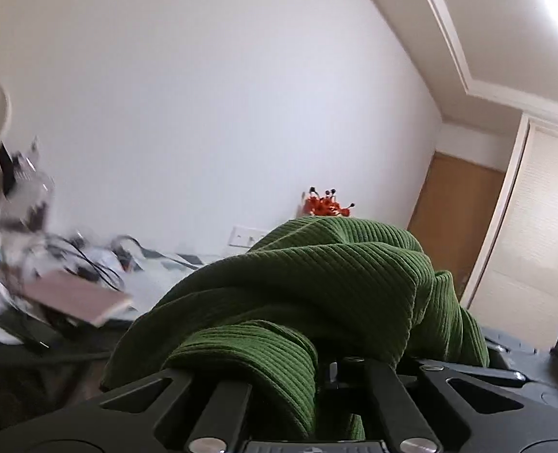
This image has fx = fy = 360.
Which of the spot at (x=498, y=234) and the spot at (x=174, y=23) is at the front, depth-wise? Reply in plain English.
Answer: It's the spot at (x=174, y=23).
Is the spot at (x=404, y=146) more remote from the camera than the spot at (x=216, y=214)?
Answer: Yes.
Can you tell how far the spot at (x=396, y=78) is from the camera, in meters? No need to be exact. Reply in plain English.
Answer: It's 2.3 meters away.
How do the spot at (x=401, y=27) and the spot at (x=155, y=413) compare, which is closer to the camera? Reply in plain English.
Answer: The spot at (x=155, y=413) sits closer.
Tell me how far it is between the spot at (x=174, y=23) and the spot at (x=216, y=214). I need it in meters. No need to be exact. Reply in plain English.
Answer: It's about 0.8 meters.
